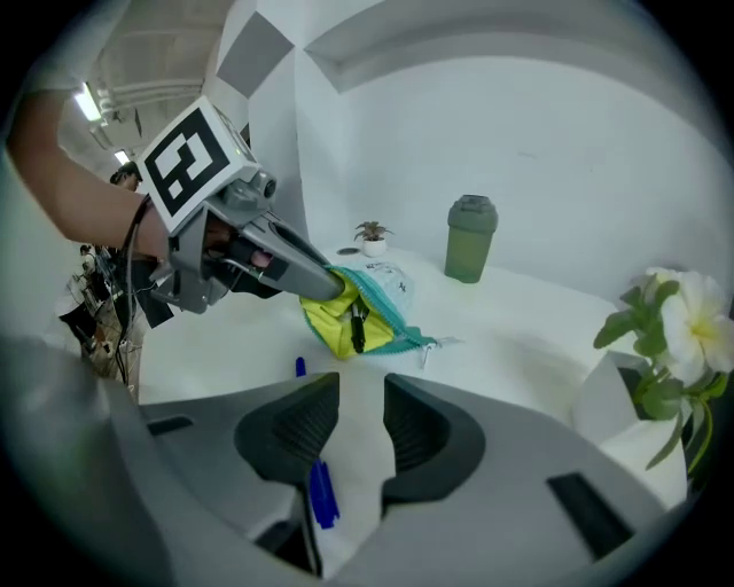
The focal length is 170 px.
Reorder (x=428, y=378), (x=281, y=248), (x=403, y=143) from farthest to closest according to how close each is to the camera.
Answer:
(x=403, y=143)
(x=428, y=378)
(x=281, y=248)

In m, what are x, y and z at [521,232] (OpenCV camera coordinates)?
(0.402, -0.150, 0.350)

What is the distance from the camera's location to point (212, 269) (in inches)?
4.69

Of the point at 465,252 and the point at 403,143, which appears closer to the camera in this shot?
the point at 465,252

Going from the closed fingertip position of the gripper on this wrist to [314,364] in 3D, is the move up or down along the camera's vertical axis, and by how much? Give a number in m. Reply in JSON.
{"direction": "down", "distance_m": 0.024}

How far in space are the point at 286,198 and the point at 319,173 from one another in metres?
0.151

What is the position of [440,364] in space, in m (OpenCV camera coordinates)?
(0.075, 0.075, 0.159)

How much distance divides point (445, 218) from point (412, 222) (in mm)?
108

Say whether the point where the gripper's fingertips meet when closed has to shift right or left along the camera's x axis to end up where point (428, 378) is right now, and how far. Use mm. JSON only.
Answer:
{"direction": "right", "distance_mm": 64}

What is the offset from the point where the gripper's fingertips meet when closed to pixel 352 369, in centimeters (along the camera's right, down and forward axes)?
(-0.7, 2.6, 5.4)

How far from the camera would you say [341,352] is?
0.173 metres

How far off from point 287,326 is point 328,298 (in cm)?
10.0

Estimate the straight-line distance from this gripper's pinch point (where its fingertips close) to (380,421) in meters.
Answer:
0.054

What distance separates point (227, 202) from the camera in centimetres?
9.0

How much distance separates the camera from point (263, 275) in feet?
0.394

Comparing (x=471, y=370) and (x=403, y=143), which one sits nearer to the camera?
(x=471, y=370)

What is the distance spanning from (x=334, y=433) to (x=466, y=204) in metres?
0.334

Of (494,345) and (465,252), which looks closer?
(494,345)

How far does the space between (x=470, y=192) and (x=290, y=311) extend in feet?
1.676

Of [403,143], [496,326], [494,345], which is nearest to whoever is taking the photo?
[494,345]

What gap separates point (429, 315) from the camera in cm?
22.8

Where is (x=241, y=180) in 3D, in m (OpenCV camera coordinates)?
(-0.098, -0.086, 0.105)

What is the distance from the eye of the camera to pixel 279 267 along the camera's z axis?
0.122 metres

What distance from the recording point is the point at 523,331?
181 millimetres

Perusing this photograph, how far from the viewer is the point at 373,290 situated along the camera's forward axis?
16.5 centimetres

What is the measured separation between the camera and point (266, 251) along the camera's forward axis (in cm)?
11.8

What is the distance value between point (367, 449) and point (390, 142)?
67.5 centimetres
